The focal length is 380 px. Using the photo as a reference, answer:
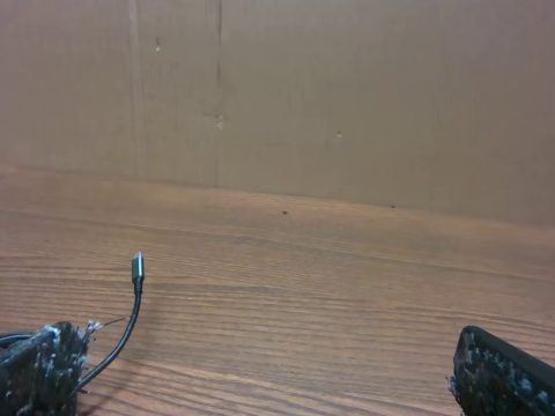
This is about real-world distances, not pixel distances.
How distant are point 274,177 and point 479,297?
34.8cm

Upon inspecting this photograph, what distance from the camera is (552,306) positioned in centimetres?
40.7

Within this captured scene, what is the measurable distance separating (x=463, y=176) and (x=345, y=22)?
294 millimetres

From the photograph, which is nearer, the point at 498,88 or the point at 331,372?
the point at 331,372

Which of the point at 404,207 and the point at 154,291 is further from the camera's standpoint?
the point at 404,207

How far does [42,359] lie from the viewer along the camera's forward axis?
7.9 centimetres

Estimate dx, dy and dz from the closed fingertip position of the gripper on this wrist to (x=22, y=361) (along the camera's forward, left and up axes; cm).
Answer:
(-2.1, 5.0, 0.4)

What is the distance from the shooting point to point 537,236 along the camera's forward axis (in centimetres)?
55.4

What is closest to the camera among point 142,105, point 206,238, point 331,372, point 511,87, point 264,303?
point 331,372

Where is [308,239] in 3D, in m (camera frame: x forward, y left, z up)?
(0.507, -0.041, -0.043)

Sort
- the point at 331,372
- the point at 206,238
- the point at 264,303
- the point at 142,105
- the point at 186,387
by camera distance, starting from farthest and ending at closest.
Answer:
the point at 142,105, the point at 206,238, the point at 264,303, the point at 331,372, the point at 186,387

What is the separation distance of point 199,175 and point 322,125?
224mm

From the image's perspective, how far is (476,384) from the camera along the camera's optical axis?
85 millimetres

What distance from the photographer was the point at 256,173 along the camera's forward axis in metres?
0.63

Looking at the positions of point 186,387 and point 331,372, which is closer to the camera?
point 186,387

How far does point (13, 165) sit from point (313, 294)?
624 millimetres

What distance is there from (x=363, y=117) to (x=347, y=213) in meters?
0.15

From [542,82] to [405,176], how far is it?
0.728 feet

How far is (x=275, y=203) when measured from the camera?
0.60 m

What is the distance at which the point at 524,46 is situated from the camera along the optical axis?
0.51m

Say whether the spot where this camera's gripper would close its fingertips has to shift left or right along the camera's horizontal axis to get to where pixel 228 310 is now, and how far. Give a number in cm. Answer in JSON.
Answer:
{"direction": "left", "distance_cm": 4.8}

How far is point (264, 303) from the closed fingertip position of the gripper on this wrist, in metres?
0.30

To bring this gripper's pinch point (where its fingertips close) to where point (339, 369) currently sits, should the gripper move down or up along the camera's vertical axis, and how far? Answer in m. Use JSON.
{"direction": "down", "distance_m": 0.101}

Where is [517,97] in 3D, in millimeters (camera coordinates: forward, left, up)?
(532, -341, 157)

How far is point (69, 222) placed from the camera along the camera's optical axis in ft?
1.67

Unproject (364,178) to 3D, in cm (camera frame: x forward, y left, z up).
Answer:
(61.0, -14.1, 4.8)

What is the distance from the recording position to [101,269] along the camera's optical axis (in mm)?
419
